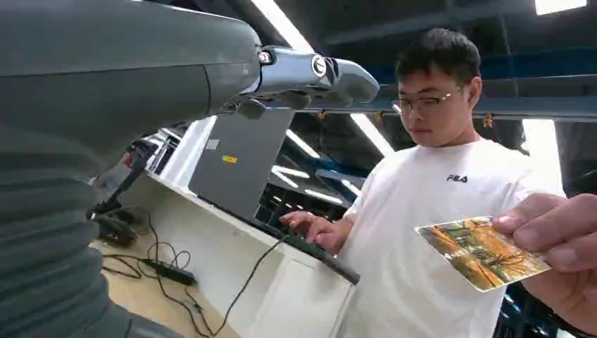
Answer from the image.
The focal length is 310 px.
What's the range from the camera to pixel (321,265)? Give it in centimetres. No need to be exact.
52
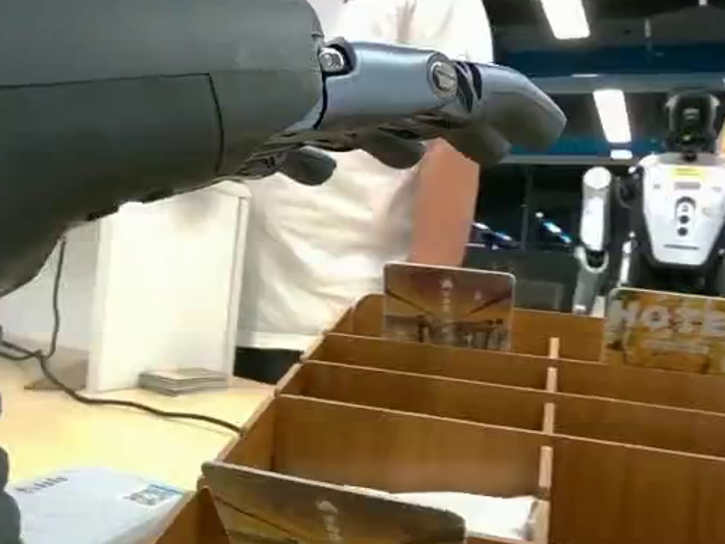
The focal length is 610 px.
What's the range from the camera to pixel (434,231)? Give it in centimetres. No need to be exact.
79
